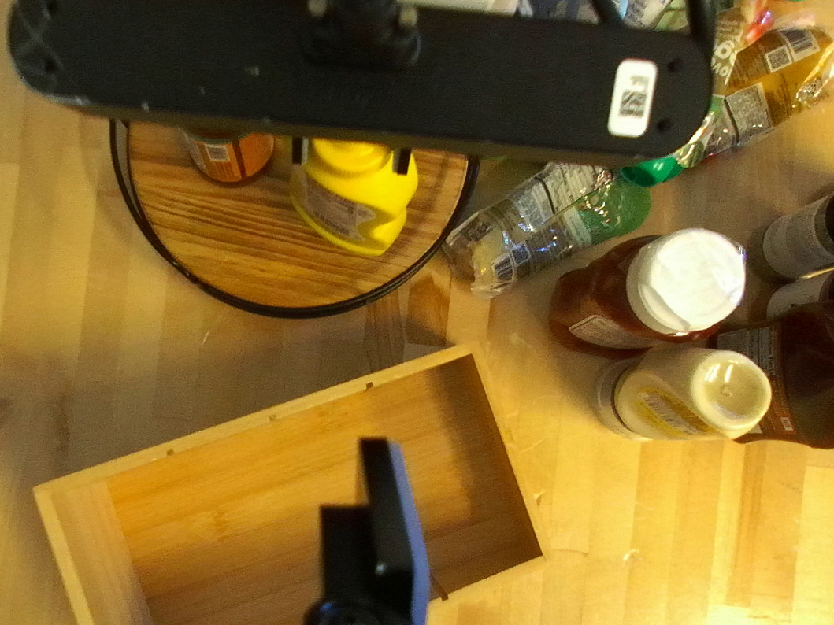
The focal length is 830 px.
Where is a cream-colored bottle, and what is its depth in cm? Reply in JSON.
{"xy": [690, 391], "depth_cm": 43.6}
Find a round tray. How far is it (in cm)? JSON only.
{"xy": [227, 231], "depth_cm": 55.2}
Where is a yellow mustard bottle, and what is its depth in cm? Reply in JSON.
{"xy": [348, 190], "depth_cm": 41.1}
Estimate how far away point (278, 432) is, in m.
0.56
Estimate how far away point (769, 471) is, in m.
0.57
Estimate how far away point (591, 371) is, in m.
0.57
